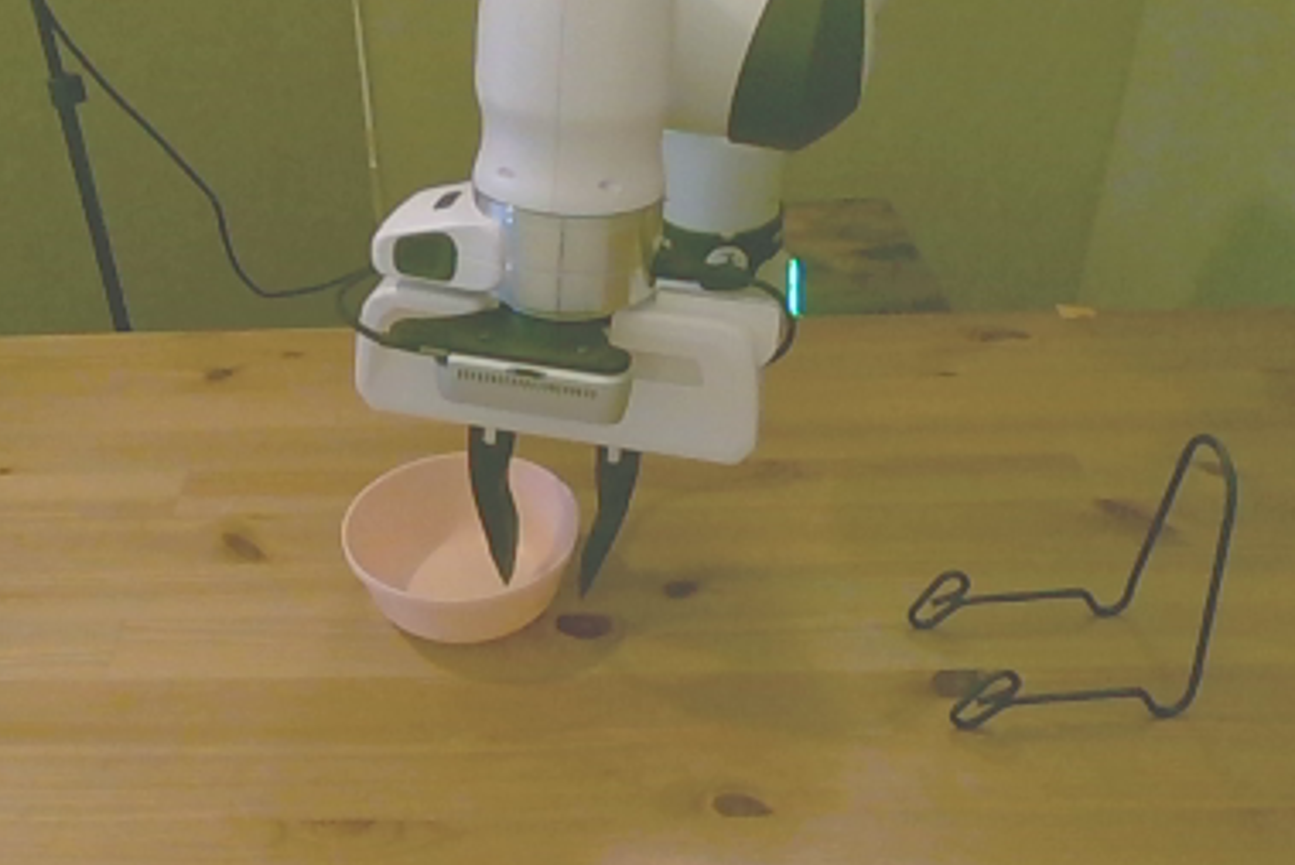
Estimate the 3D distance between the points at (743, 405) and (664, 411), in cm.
3.7
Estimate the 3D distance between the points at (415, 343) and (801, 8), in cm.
23.3
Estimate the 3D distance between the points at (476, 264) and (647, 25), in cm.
12.7
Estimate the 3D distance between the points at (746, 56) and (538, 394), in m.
0.182
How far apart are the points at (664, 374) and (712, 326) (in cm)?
3.4
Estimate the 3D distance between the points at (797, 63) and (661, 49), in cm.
8.0
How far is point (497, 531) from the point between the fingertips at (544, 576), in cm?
4.0
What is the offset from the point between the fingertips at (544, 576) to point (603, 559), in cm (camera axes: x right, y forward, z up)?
2.9, -2.7, 1.2
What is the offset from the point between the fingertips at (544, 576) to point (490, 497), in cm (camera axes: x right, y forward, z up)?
-2.8, -2.8, 4.3
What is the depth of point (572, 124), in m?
0.556
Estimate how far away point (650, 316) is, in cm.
61.4
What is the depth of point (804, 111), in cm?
61.5
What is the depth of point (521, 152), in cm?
57.1
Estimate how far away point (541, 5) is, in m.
0.536
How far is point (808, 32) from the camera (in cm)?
59.8
